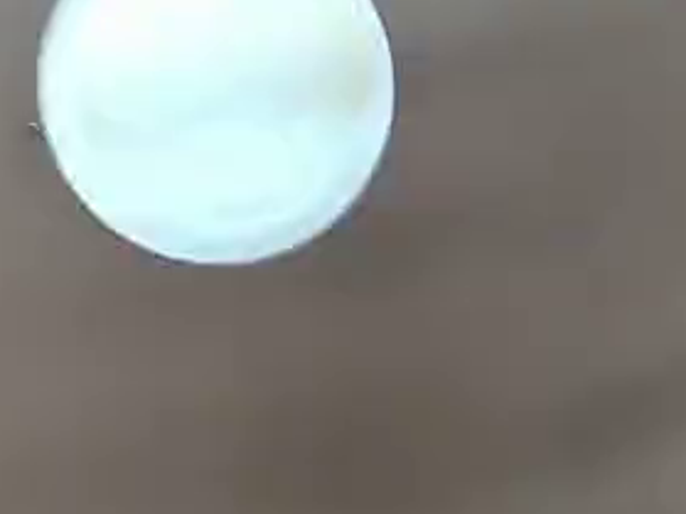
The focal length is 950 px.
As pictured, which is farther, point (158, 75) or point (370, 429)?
point (370, 429)

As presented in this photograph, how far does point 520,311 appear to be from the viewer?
1.873 feet

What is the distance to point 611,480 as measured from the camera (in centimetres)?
61.3

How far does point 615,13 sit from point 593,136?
6.6cm

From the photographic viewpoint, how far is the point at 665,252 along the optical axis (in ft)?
1.863

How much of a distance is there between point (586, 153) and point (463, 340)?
127 millimetres

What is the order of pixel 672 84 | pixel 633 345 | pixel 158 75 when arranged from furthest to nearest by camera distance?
pixel 633 345 > pixel 672 84 > pixel 158 75

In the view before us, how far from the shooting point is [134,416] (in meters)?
0.569

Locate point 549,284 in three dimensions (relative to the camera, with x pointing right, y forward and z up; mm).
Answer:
(118, 568, -16)

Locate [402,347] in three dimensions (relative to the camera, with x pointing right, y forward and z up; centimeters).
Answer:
(3.4, 57.1, -5.4)

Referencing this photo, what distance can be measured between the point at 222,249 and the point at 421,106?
13.4 centimetres

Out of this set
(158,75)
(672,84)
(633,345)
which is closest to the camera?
(158,75)

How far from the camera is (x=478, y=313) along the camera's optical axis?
1.867 ft

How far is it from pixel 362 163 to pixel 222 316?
0.405 ft

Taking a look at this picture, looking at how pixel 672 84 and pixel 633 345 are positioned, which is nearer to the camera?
pixel 672 84

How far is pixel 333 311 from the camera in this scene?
0.560 m

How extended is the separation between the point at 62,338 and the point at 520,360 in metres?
0.272

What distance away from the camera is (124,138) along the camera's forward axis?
0.510 meters

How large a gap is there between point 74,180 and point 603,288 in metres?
0.308

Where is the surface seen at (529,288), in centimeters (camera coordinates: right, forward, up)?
(10.7, 56.7, -1.9)

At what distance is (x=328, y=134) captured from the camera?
517 millimetres

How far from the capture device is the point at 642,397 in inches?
23.46

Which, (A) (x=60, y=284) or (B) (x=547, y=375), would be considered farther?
(B) (x=547, y=375)
